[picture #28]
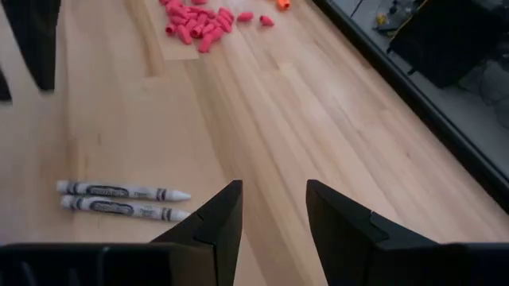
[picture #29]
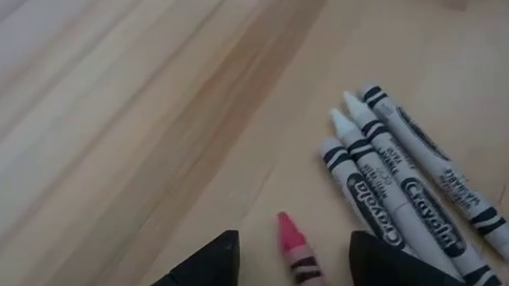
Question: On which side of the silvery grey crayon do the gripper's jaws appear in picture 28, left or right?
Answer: Right

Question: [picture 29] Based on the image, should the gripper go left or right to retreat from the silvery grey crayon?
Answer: Left

